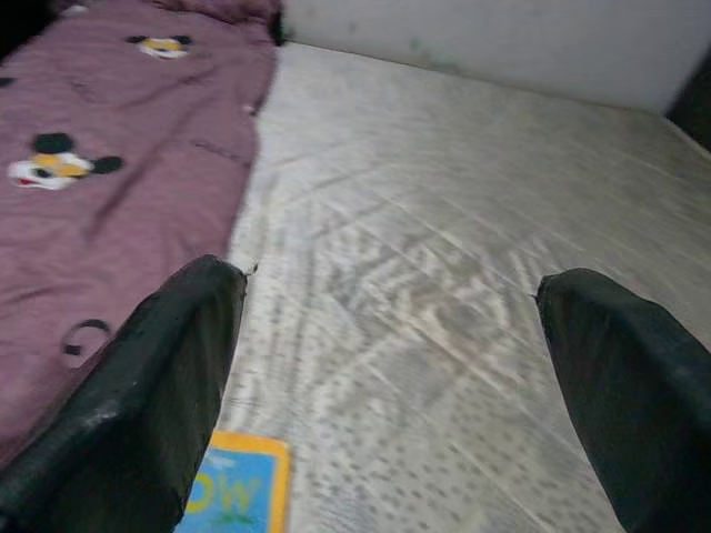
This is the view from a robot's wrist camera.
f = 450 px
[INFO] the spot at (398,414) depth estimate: 47.8 centimeters
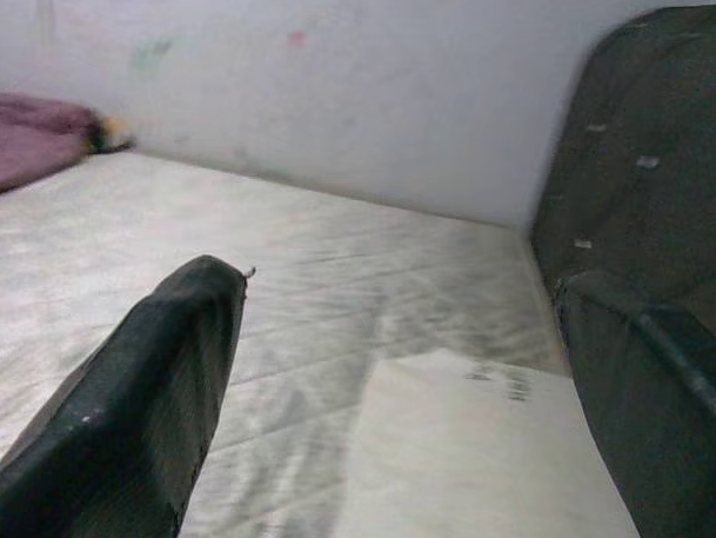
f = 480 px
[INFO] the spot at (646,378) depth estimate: 7.2 centimeters
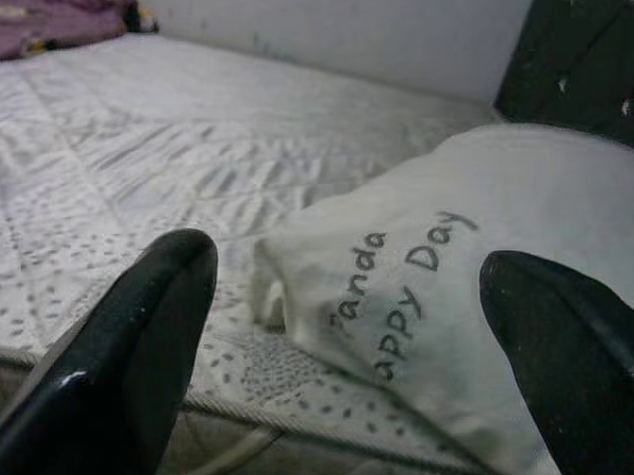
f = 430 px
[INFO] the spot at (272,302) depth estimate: 36.8 centimeters
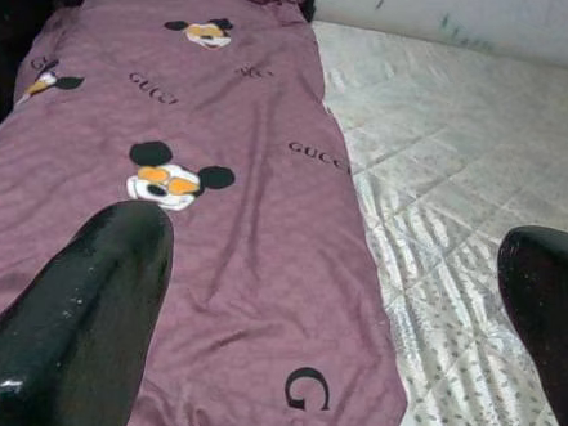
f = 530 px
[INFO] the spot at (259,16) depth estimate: 113.4 centimeters
